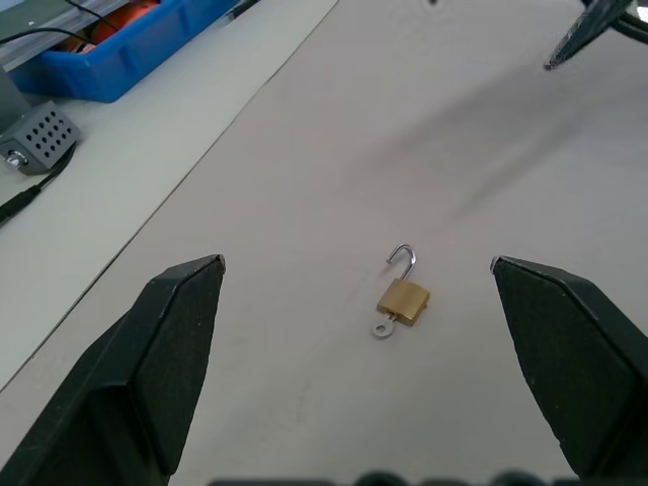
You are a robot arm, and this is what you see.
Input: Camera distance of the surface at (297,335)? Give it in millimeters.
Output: roughly 233 millimeters
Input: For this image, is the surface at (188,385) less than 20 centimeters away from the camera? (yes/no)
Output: yes
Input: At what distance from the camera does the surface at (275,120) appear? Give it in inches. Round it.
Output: roughly 15 inches
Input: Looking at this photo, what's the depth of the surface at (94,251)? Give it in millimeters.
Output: roughly 296 millimeters
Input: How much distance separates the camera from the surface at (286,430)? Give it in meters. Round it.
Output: roughly 0.20 meters
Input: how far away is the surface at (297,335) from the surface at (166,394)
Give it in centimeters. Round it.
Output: roughly 17 centimeters
